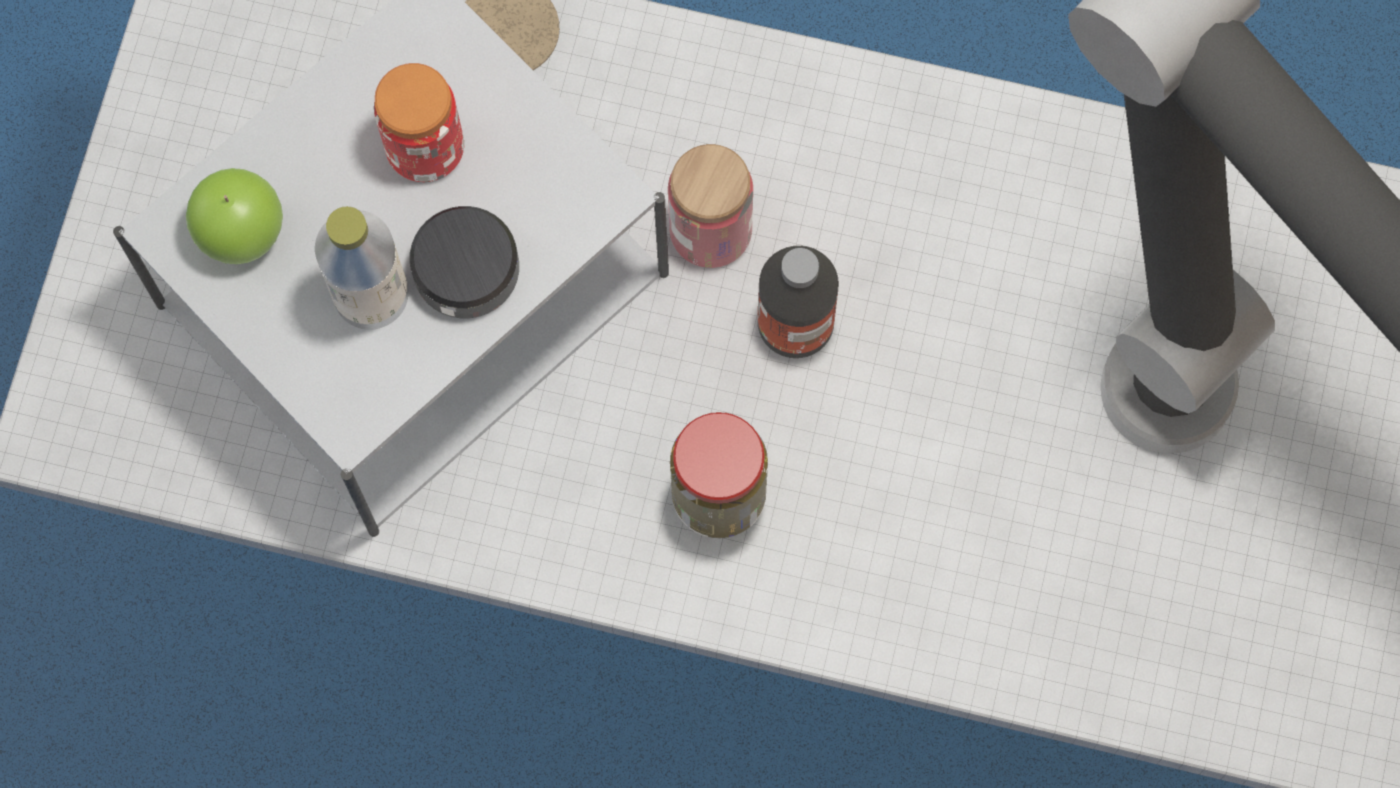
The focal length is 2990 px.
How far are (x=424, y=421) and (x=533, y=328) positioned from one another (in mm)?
123

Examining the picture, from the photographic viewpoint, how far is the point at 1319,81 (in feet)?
11.422

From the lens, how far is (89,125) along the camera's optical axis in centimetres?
347.7

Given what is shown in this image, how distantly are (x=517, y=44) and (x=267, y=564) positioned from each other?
915mm

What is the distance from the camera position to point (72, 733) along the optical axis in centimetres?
327.7

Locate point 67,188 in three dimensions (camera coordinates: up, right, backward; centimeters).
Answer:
(23.8, -73.2, -345.5)

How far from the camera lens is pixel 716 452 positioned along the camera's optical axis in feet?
7.874

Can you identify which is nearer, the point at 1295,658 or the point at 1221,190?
the point at 1221,190

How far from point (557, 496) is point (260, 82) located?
0.461 metres

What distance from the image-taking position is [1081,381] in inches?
100.22

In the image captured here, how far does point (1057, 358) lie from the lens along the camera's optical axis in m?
2.551

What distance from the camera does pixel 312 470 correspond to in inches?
99.55

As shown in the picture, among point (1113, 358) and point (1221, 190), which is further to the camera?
point (1113, 358)

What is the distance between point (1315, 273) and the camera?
2.571 m

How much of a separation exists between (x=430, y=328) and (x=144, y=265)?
0.898 feet

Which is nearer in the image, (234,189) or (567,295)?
(234,189)

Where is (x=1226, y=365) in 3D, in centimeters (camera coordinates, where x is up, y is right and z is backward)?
(2.3, 41.6, -235.8)

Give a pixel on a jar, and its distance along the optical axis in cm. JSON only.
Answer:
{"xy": [718, 475], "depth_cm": 239.5}
